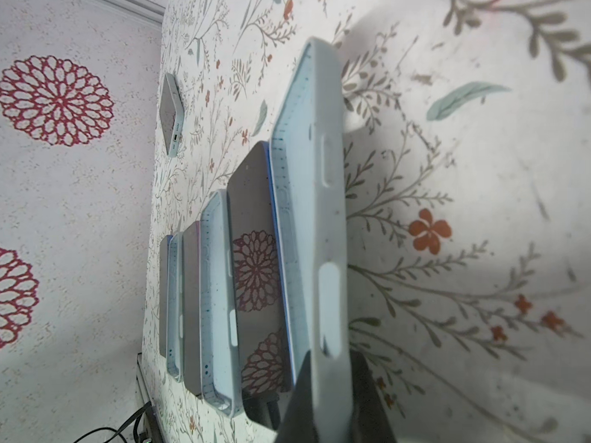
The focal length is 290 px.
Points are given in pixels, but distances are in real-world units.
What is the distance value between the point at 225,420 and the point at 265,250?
142 mm

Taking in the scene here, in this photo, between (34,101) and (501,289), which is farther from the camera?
(34,101)

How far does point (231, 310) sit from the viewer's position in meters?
0.224

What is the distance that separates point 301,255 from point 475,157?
0.091 meters

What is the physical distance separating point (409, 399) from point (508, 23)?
11.0 centimetres

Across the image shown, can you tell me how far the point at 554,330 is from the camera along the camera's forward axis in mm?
59

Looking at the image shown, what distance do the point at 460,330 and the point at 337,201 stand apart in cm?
5.0

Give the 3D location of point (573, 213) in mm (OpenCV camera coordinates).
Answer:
(63, -2, 56)

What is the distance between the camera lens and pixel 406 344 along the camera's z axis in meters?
0.094

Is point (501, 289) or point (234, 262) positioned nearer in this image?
point (501, 289)

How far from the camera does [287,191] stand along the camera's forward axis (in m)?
0.160

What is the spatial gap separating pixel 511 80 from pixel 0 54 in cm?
84.6

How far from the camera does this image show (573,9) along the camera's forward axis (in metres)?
0.056

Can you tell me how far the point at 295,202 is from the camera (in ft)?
0.500

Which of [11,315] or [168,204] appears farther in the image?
[11,315]

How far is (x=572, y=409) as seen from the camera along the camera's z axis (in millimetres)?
57

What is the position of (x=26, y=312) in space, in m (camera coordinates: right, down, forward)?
(-0.489, 0.155, 0.619)

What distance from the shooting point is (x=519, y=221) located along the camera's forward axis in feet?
0.215

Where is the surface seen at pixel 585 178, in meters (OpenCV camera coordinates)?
(0.064, -0.009, 0.054)

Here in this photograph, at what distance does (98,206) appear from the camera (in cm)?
67.4

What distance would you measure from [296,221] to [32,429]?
0.754m

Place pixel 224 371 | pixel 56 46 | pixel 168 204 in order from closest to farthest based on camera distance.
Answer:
pixel 224 371 → pixel 168 204 → pixel 56 46

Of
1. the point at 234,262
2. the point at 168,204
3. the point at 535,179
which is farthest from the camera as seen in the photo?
the point at 168,204
